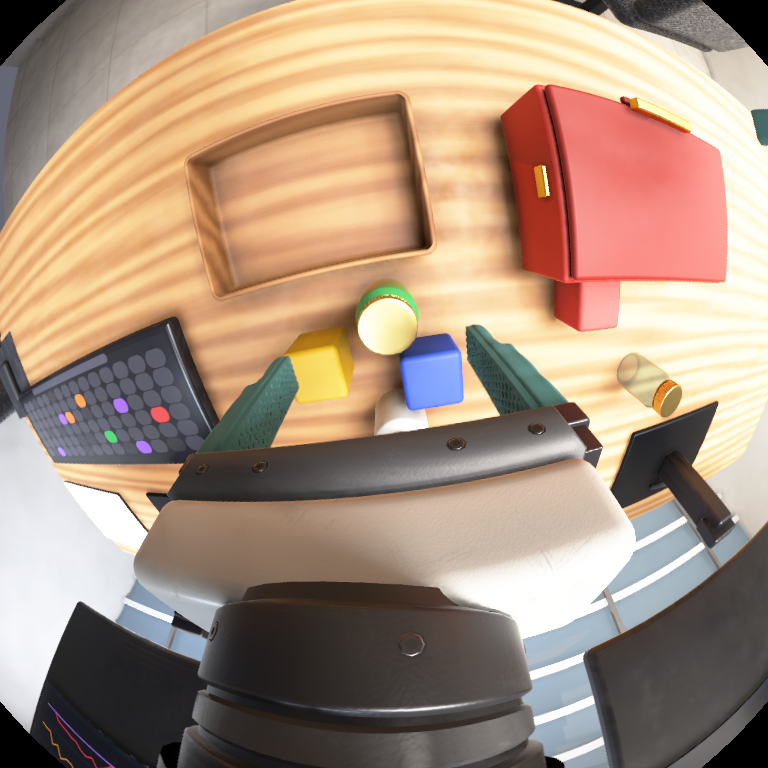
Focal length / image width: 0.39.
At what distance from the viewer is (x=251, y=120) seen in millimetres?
210

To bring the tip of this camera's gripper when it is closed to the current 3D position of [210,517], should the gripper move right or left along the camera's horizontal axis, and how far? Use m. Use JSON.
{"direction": "left", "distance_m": 0.036}

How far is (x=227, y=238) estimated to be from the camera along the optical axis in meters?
0.269

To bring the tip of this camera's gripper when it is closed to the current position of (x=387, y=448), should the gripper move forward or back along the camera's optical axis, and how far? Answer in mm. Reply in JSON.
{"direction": "back", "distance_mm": 113}

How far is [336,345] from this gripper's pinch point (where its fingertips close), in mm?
94

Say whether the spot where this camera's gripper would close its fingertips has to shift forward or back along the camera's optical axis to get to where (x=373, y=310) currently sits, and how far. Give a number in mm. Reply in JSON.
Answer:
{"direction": "forward", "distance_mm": 40}

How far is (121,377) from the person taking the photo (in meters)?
0.322

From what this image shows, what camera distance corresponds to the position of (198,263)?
0.283 m

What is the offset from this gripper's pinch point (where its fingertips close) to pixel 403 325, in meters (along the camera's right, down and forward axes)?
(0.019, -0.029, 0.046)

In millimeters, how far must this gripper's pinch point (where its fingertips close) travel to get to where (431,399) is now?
127

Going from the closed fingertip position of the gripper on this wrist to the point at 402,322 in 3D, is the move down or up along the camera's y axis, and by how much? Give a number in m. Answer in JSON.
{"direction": "up", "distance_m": 0.031}

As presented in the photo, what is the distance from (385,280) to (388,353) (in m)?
0.085

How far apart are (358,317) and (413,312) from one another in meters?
0.052

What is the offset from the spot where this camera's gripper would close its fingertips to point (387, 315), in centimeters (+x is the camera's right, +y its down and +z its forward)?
(0.6, -3.6, 4.2)

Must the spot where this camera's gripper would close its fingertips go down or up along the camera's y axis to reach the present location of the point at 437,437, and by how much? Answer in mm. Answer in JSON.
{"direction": "down", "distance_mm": 29}

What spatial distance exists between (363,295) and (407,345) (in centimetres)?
6.4

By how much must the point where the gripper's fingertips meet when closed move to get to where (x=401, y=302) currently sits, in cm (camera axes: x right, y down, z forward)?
(1.7, -4.6, 3.8)

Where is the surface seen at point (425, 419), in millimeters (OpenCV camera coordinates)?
(45, 38, 322)

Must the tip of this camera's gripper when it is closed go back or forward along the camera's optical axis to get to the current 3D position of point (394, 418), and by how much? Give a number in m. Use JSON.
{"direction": "forward", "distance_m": 0.116}

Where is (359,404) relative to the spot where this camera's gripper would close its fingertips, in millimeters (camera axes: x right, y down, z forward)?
(-27, 42, 184)
